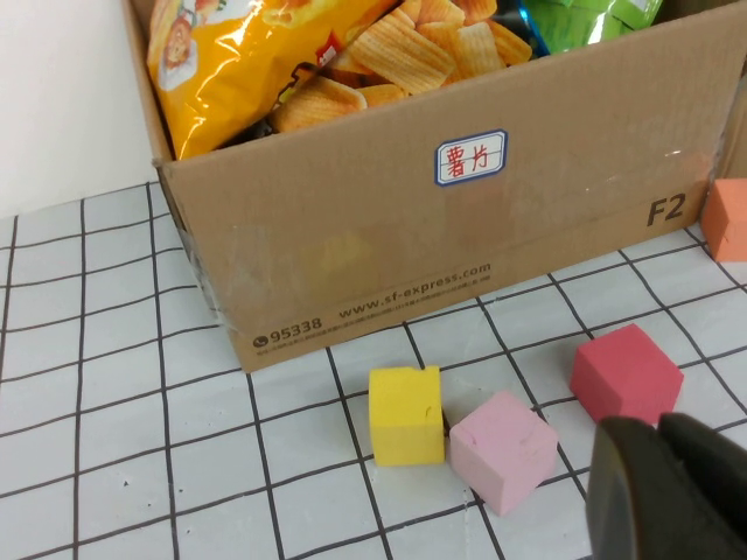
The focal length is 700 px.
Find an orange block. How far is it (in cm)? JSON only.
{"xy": [725, 216], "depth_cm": 42.0}
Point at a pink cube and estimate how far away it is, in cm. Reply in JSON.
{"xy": [504, 454], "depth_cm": 32.3}
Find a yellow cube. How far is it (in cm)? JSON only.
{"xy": [405, 419], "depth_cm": 34.1}
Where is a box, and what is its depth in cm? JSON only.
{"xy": [333, 232], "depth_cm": 35.5}
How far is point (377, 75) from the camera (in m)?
0.389
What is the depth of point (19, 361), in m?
0.443
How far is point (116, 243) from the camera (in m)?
0.516
